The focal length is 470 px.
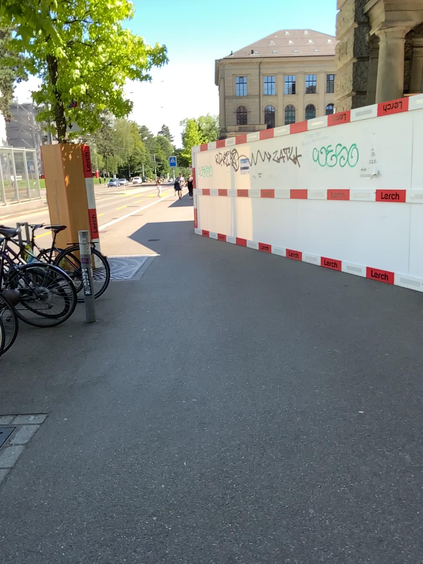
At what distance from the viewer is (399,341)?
12.8 ft

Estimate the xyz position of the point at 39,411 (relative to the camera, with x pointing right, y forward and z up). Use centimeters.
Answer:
(-112, 305, -85)

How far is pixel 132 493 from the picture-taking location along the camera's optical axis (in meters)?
2.21

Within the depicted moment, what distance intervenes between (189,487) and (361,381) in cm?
152

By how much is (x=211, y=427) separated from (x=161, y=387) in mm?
670

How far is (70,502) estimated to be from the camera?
2.17 metres

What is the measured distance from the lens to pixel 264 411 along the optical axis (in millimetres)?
2871

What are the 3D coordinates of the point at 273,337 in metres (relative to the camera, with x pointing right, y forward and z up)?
(0.54, 4.14, -0.50)

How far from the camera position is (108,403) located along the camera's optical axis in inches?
122

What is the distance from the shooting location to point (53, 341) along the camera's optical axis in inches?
169

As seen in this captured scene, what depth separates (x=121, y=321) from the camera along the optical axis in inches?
188

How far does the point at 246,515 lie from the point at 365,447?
79cm

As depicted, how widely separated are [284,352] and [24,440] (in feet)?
6.59

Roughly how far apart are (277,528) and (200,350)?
2.08 m

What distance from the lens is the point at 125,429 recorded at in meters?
2.77

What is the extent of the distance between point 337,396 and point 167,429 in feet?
3.62

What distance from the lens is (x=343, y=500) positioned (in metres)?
2.08

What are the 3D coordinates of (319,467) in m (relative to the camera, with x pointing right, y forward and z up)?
(0.53, 2.31, -0.92)
